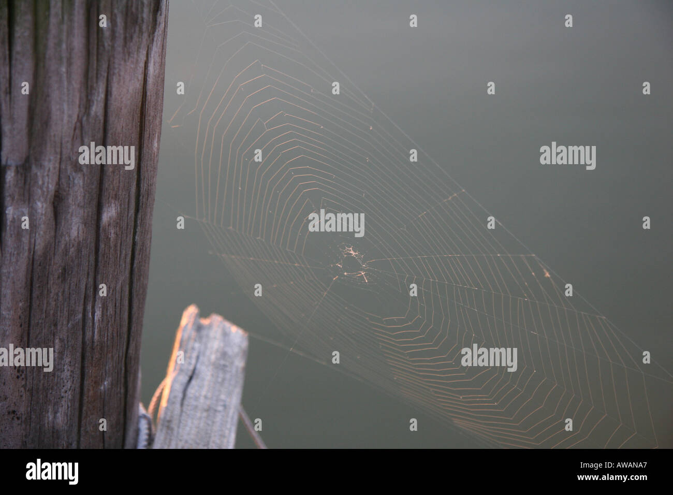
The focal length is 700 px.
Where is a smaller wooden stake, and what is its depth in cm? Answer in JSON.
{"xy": [202, 384], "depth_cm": 77.9}
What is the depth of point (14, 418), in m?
0.785
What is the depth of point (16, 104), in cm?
72.2
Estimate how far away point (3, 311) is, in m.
0.762
